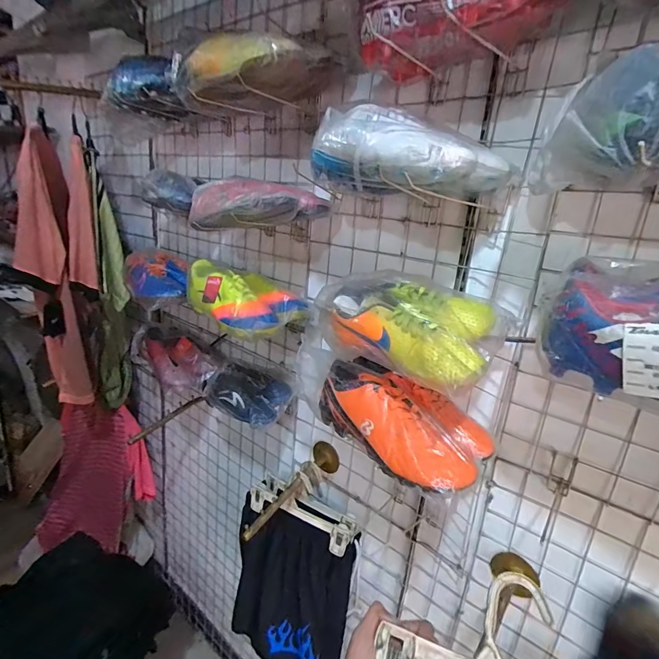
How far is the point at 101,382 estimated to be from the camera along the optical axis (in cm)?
119.5

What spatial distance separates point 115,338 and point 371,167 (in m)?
1.059

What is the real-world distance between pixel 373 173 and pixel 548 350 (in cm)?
28.7

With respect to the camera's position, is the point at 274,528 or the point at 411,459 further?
the point at 274,528

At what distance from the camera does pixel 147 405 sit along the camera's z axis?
1387 millimetres

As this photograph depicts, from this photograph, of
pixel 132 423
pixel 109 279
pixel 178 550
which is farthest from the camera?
pixel 178 550

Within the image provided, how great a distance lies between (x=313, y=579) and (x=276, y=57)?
985mm

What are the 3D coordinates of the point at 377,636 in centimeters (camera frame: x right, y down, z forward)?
(4.9, 31.0, 38.2)

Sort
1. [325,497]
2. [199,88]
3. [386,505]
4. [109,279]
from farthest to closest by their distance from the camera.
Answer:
[109,279] > [325,497] > [386,505] > [199,88]

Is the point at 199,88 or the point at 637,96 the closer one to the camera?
the point at 637,96

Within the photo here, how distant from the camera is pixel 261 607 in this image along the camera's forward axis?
0.920 meters

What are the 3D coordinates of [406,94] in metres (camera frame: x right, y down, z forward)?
(0.122, -0.371, 0.598)

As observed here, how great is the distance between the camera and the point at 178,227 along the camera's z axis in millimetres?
1099

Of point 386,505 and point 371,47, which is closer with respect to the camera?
point 371,47

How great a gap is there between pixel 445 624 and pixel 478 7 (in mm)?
962

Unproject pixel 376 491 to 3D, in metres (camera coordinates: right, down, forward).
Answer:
(0.099, 0.344, 0.800)

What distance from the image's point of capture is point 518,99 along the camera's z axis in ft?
1.677

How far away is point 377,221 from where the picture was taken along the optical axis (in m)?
0.679

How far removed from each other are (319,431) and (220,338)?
384 mm

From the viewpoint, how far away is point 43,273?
907 mm

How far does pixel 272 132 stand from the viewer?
31.45 inches

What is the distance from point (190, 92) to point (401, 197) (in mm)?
408

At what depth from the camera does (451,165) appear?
416 mm
